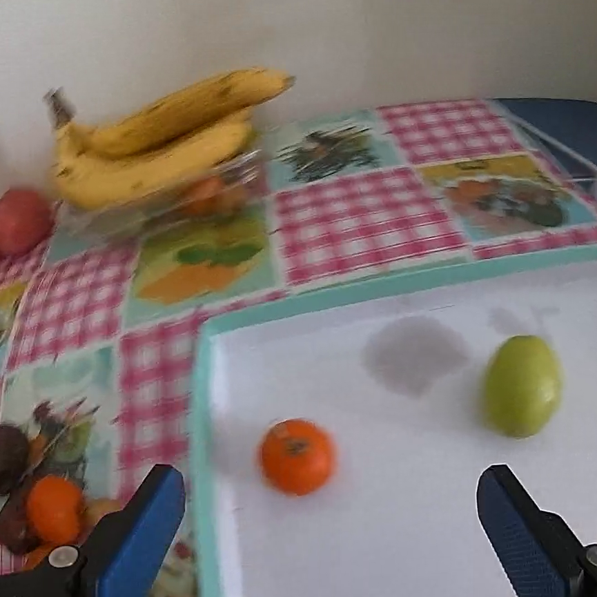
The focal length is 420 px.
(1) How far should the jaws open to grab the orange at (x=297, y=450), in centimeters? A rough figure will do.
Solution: 3 cm
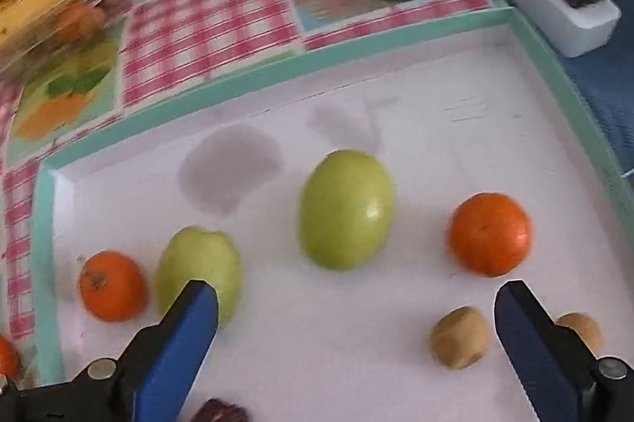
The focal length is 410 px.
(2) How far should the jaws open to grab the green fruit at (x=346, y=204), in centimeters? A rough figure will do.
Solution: 4 cm
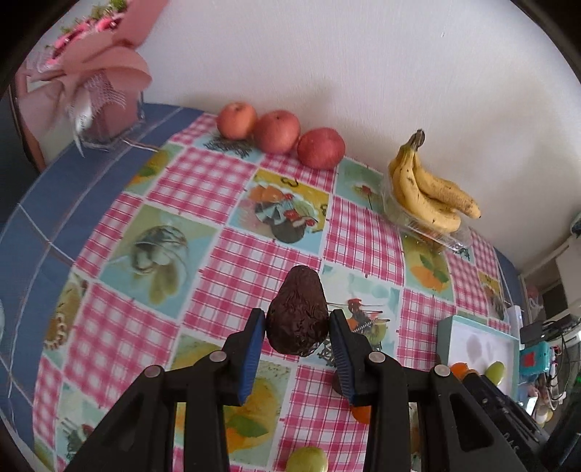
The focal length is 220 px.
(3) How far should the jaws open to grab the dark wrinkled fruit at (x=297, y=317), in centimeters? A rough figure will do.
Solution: 3 cm
